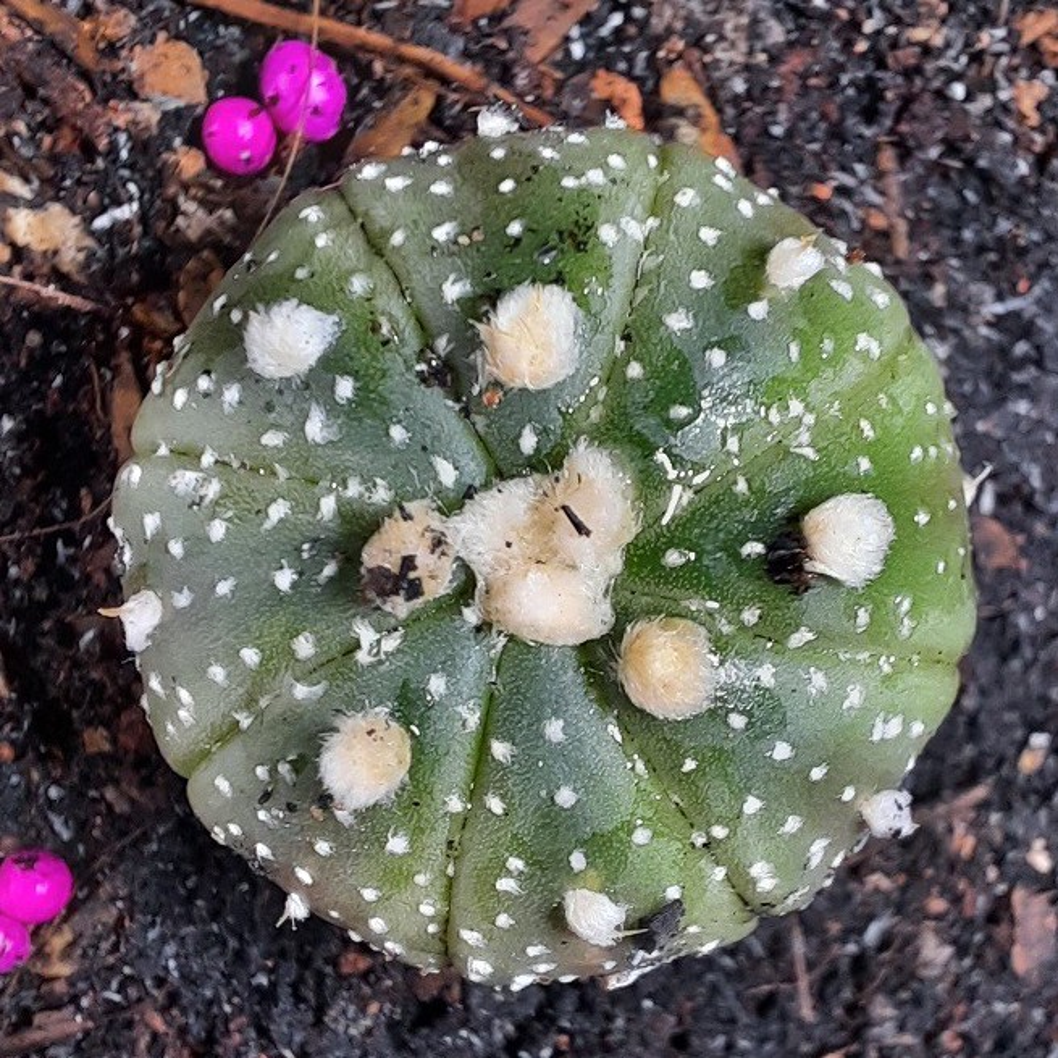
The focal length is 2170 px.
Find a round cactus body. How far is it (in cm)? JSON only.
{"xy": [546, 554], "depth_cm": 9.6}
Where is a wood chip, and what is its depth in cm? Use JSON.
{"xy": [696, 113], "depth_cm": 12.6}
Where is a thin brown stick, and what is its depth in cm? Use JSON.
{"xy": [801, 971], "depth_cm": 12.6}
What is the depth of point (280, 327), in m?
0.10
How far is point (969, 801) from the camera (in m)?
0.13
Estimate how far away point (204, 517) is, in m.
0.10
